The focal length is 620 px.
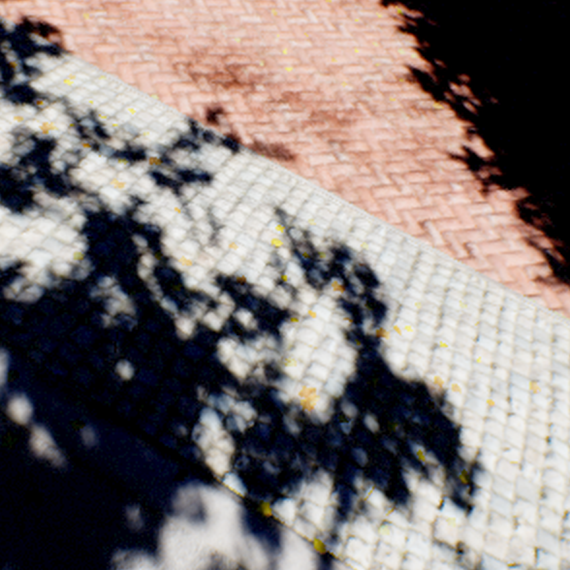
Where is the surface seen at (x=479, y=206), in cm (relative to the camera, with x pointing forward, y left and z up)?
(697, -211, 90)

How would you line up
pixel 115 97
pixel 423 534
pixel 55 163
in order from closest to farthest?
pixel 423 534
pixel 55 163
pixel 115 97

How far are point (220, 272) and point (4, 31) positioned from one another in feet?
12.6

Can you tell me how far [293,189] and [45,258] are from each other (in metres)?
2.63

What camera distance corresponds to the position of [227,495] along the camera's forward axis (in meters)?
4.17

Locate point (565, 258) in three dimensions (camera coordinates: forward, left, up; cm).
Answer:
(688, -294, 32)

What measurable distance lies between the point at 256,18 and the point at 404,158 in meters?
2.75

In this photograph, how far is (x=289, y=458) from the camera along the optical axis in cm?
446

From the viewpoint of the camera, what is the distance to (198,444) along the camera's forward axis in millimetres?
4293

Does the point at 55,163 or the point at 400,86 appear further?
the point at 400,86

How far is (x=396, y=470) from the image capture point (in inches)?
185

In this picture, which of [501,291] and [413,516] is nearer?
[413,516]

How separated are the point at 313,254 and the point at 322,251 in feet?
0.42

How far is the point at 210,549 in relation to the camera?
3.94m

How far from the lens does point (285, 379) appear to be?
15.8ft

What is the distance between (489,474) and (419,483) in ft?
1.99

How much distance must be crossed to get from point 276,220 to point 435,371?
6.35 ft

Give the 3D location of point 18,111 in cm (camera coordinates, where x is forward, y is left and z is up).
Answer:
(561, 257, 167)

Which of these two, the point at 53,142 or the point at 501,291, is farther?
the point at 501,291

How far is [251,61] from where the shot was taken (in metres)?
7.29

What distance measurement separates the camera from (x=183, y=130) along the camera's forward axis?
6288 millimetres

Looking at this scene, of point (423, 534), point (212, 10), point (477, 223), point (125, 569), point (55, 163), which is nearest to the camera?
point (125, 569)

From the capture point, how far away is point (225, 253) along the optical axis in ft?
17.7
